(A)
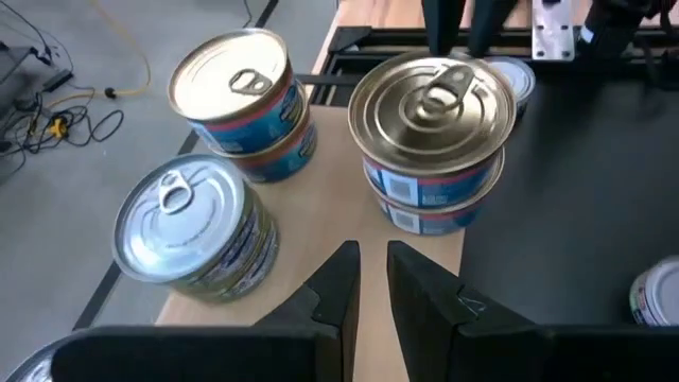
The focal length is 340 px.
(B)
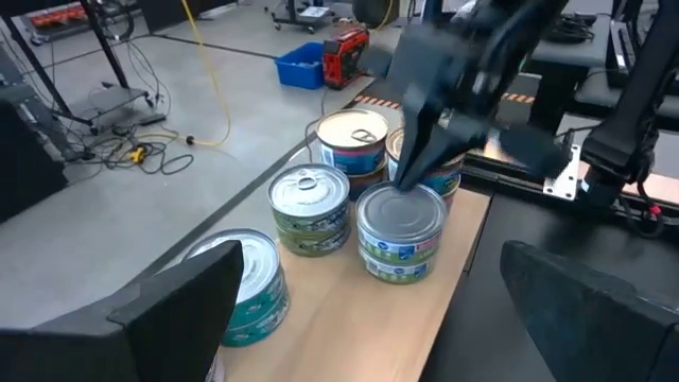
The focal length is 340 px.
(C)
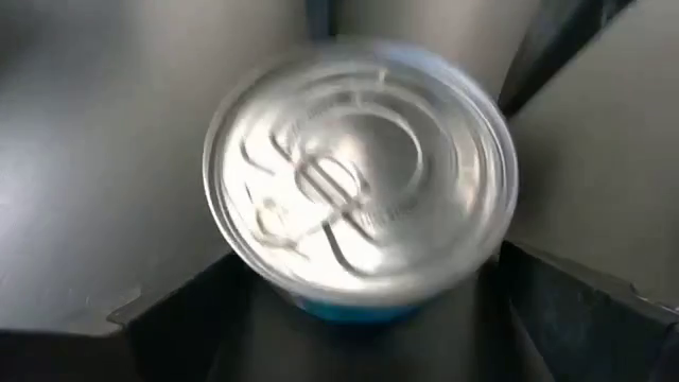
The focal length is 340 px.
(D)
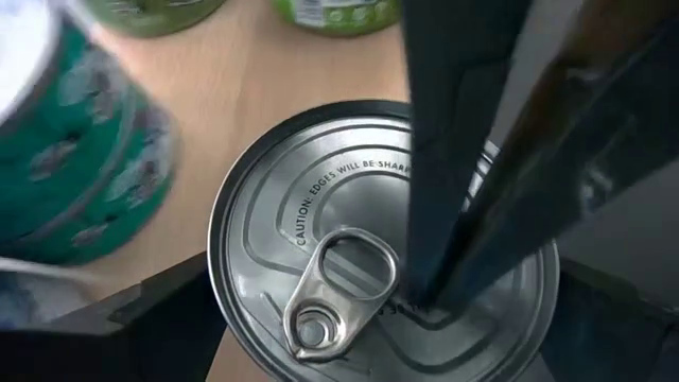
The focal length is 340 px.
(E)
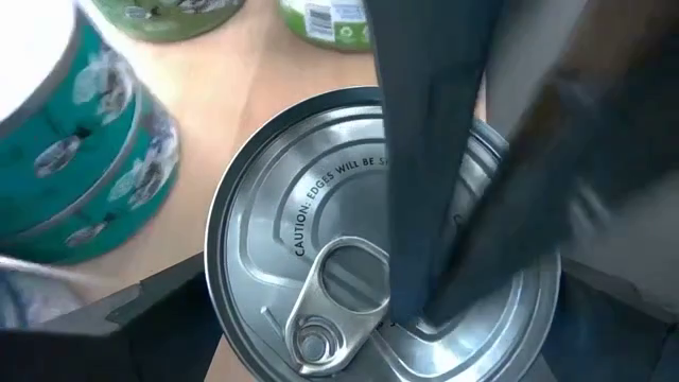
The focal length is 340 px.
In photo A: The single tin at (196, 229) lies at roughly 20 cm from the camera.
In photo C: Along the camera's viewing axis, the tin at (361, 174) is 9 cm out.
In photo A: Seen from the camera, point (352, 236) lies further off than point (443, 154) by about 8 cm.
